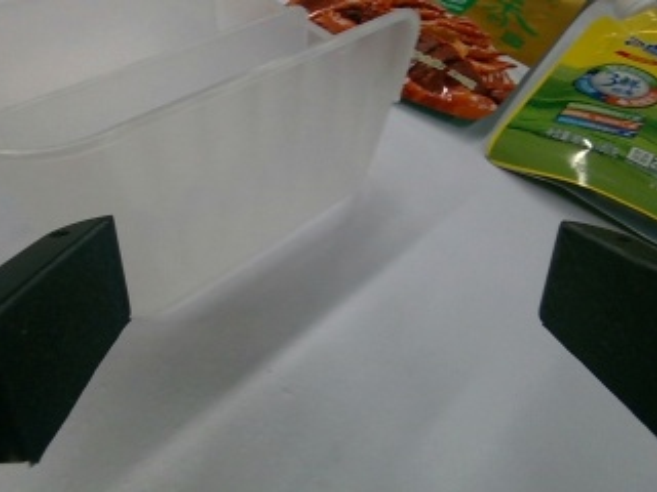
Question: What distance separates pixel <345, 361> from the camera? Report lengths in centimetres. Roughly is fine.
Answer: 16

Question: What is the distance between the camera and pixel <580, 208>? Report lengths in centimetres. Roughly is fine.
Answer: 22

Question: Can you measure pixel <623, 222> to pixel <159, 185>? Report lengths in centimetres. Roughly is fine.
Answer: 21

